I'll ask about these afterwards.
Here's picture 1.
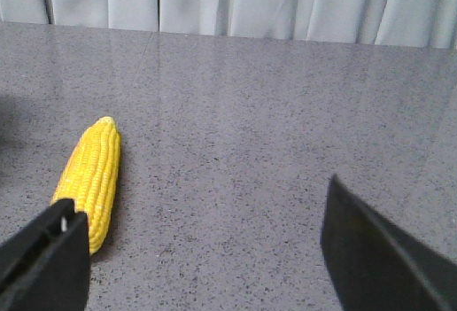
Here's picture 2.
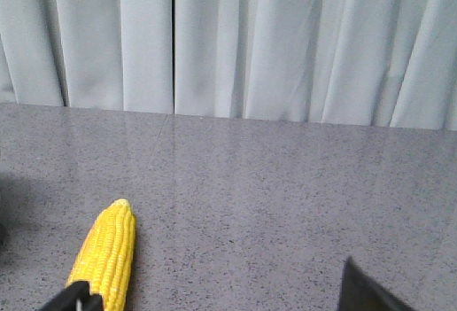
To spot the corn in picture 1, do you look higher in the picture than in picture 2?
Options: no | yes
yes
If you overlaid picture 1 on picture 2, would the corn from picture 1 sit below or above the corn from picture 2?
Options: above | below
above
